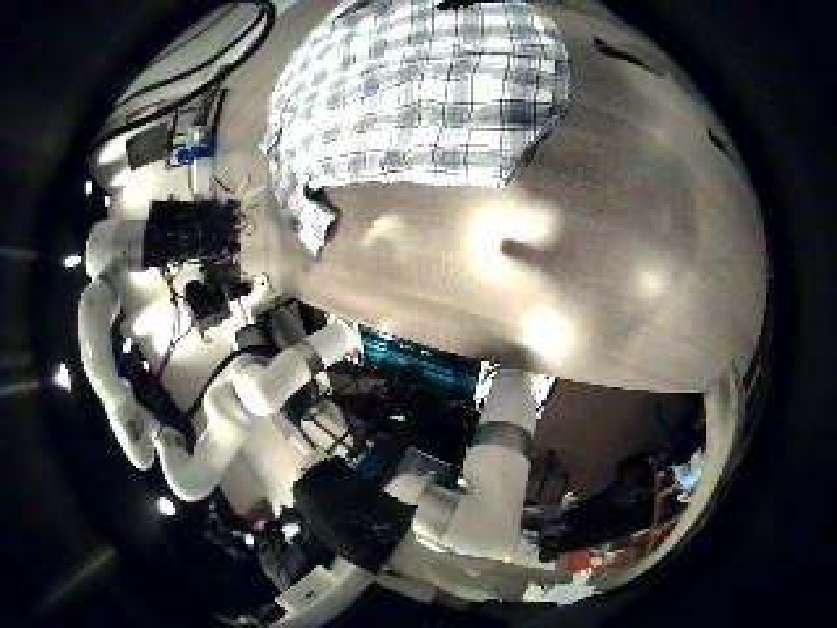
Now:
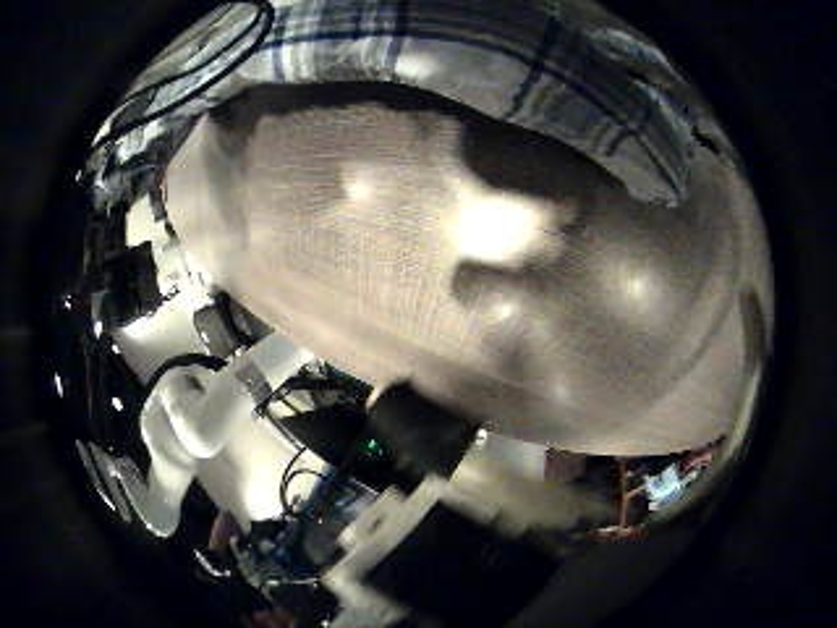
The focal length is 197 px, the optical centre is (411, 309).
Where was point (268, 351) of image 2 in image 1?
[322, 338]
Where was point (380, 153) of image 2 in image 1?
[399, 210]
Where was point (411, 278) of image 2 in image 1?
[416, 262]
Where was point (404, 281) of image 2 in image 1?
[413, 264]
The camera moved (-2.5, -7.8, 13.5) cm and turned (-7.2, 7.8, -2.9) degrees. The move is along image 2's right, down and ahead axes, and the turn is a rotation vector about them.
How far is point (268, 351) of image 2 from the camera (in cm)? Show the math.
Same point in image 1: (322, 338)
Lens distortion: too large to triangulate
Depth ≈ 31.5 cm
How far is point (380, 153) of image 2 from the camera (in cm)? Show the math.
Same point in image 1: (399, 210)
Lens distortion: too large to triangulate
Depth ≈ 8.7 cm
